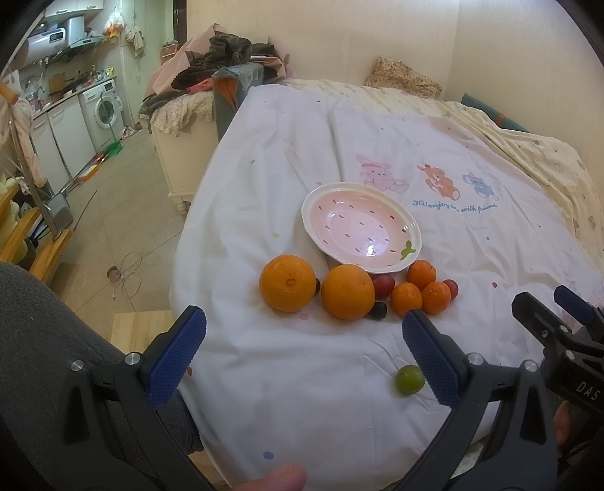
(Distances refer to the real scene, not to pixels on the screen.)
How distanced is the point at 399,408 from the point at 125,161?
2.329 m

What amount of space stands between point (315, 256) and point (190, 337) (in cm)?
23.6

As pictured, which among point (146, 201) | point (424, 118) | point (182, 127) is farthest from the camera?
point (146, 201)

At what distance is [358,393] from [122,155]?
250.7 cm

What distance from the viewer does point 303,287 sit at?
23.9 centimetres

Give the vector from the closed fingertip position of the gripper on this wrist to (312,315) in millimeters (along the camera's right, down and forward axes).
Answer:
(10, 48, 124)

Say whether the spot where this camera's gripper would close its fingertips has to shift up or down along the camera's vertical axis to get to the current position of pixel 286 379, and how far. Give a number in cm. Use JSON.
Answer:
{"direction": "down", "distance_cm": 9.7}

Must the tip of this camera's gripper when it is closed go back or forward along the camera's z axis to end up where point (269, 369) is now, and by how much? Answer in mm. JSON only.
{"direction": "forward", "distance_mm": 71}

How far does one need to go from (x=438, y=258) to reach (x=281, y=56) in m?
1.441

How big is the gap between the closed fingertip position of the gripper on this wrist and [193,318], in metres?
0.062

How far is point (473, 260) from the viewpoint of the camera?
0.337m

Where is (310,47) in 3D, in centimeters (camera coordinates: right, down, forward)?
(4.7, -136.0, 120.2)

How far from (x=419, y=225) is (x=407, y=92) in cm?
163.0

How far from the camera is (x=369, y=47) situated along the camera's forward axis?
1.208 metres

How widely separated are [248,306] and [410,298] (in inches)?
7.54

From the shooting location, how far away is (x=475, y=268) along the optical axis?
32.5 centimetres

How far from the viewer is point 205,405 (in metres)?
0.174

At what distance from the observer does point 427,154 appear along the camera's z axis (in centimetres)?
59.4

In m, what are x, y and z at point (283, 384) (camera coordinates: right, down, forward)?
(-0.019, 0.135, 0.193)

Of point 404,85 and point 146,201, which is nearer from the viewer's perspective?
point 146,201

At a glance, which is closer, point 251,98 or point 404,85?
point 251,98

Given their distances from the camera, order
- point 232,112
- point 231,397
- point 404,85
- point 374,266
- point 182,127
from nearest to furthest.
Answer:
point 231,397, point 374,266, point 232,112, point 182,127, point 404,85

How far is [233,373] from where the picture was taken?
0.647ft

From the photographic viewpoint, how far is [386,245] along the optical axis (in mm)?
360

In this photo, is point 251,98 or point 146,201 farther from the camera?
point 146,201

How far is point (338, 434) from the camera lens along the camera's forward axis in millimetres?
160

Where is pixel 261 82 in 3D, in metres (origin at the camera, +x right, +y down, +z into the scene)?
(-0.177, -0.685, 0.811)
